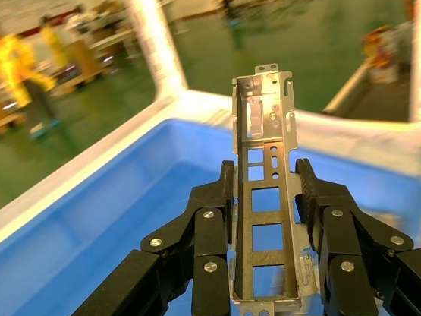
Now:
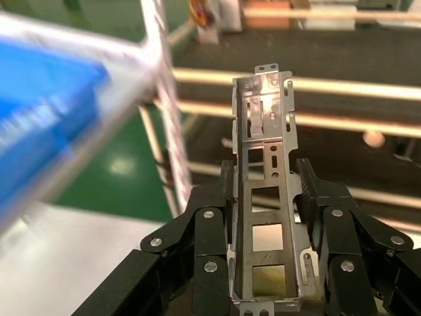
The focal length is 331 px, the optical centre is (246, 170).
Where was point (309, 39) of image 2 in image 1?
out of view
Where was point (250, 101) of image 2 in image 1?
moved
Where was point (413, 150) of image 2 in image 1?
out of view
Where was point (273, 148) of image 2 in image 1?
moved
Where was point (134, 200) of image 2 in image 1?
hidden
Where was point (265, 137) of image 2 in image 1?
moved
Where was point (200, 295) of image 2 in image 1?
on the gripper
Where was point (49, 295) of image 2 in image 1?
out of view
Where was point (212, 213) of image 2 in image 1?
on the gripper
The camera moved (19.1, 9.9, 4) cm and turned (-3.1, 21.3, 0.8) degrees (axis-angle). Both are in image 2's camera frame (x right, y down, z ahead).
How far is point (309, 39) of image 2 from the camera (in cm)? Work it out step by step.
Same point in image 1: out of view, so can't triangulate
Estimated depth: about 132.0 cm
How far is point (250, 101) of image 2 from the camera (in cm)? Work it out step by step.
Same point in image 1: it moved, so can't triangulate
Estimated depth: about 19.2 cm
